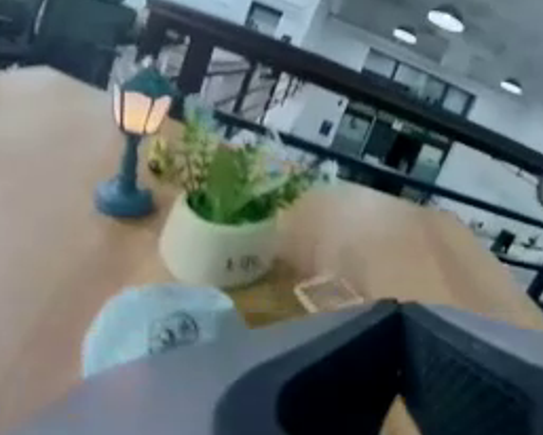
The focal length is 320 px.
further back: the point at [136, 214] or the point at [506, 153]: The point at [506, 153].
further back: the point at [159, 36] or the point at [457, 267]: The point at [159, 36].
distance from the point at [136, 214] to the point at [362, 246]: 331 millimeters.
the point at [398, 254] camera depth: 520 millimeters.
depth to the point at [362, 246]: 520 millimeters.
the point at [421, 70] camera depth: 5659 millimeters.
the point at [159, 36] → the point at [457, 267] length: 904 millimeters.
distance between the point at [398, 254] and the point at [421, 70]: 6624 millimeters.
